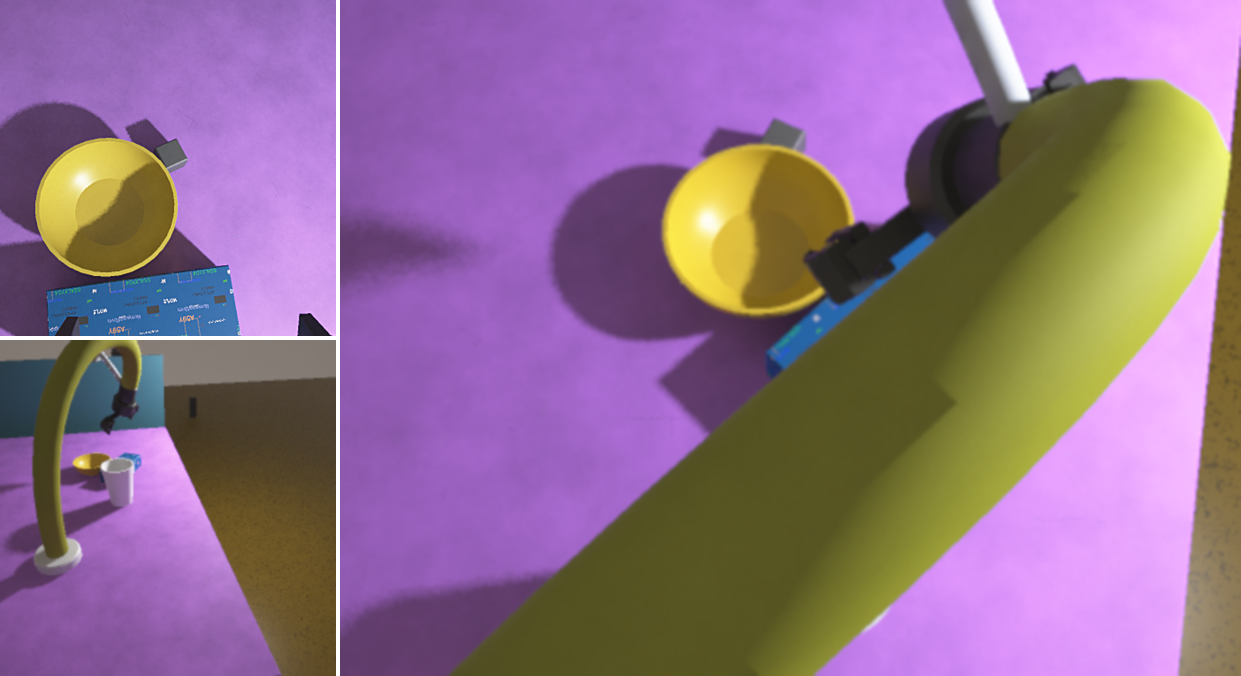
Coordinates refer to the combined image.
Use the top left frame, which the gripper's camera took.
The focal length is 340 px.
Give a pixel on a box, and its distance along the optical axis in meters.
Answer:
[148, 315], 0.256 meters

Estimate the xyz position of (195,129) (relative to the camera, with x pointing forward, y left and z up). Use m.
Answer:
(0.352, -0.029, 0.039)

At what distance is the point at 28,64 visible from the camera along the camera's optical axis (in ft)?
1.149

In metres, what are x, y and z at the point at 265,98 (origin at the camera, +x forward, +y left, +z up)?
(0.373, -0.106, 0.075)

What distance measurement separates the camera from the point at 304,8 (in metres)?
0.418

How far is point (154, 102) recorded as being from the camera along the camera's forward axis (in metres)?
0.355

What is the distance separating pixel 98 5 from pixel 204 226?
0.884 ft

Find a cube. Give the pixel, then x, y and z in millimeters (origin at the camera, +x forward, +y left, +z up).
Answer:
(171, 155), at (314, -3, 12)

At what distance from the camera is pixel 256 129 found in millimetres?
361

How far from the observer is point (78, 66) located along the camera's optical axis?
357 millimetres

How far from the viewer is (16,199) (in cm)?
30.7

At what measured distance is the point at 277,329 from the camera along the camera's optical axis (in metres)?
0.301

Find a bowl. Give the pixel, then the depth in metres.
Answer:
(106, 207), 0.311 metres

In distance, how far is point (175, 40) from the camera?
38.1cm
